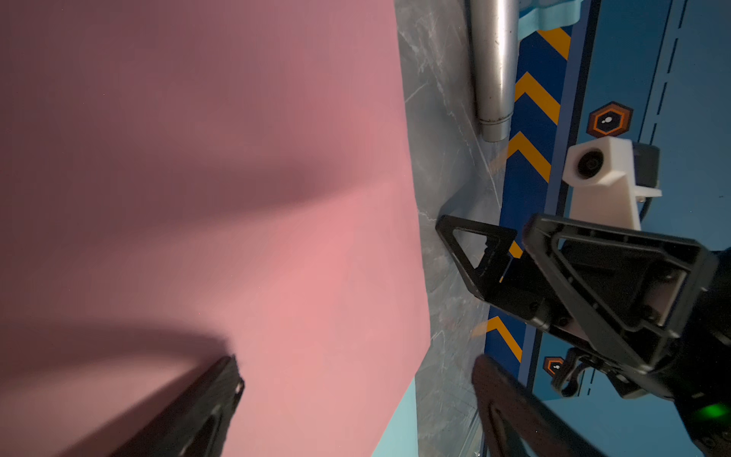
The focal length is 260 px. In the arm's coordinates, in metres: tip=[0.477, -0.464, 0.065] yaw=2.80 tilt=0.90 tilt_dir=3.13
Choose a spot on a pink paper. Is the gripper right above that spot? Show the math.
Pink paper: pixel (211, 224)
Where the gripper would land: (292, 326)
Error right in the picture: about -0.030 m
Error up in the picture: about 0.052 m
Picture right, in the arm's axes = (cos(yaw), sin(yaw)) = (cos(2.80), sin(2.80)) = (-0.942, 0.335)
Picture up, in the arm's axes = (-sin(yaw), cos(yaw)) = (-0.335, -0.942)
Move = error right * picture right + error up * picture up = -0.030 * (-0.942, 0.335) + 0.052 * (-0.335, -0.942) = (0.011, -0.059) m
Goal = tip + move = (0.477, -0.464) + (0.011, -0.059) = (0.488, -0.523) m
Length of the move = sqrt(0.011^2 + (-0.059)^2) = 0.060 m
Lined up (within 0.02 m)? 0.060 >= 0.02, so no
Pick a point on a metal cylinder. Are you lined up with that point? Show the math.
Metal cylinder: pixel (501, 102)
Where the gripper would land: (292, 326)
Error right in the picture: about 0.209 m
Error up in the picture: about 0.121 m
Picture right, in the arm's axes = (cos(yaw), sin(yaw)) = (cos(2.80), sin(2.80)) = (-0.942, 0.335)
Picture up, in the arm's axes = (-sin(yaw), cos(yaw)) = (-0.335, -0.942)
Move = error right * picture right + error up * picture up = 0.209 * (-0.942, 0.335) + 0.121 * (-0.335, -0.942) = (-0.237, -0.044) m
Goal = tip + move = (0.477, -0.464) + (-0.237, -0.044) = (0.240, -0.508) m
Length of the move = sqrt((-0.237)^2 + (-0.044)^2) = 0.241 m
Lined up (within 0.02 m)? 0.241 >= 0.02, so no
